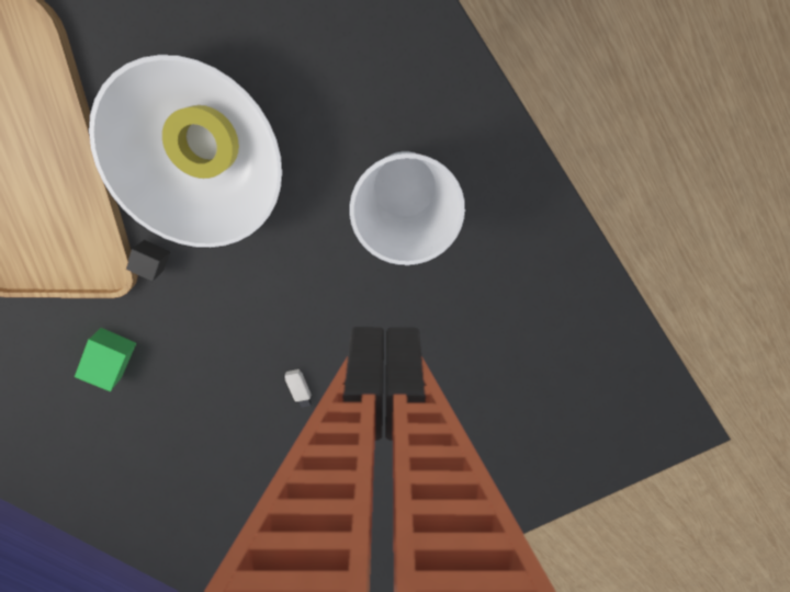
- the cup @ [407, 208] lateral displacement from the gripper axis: right by 0.7 in
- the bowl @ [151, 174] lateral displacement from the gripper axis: left by 8.2 in
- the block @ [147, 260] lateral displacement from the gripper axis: left by 9.0 in
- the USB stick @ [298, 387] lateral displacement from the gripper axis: left by 4.1 in
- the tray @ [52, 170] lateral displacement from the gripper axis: left by 11.9 in
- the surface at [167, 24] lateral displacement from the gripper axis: left by 6.8 in
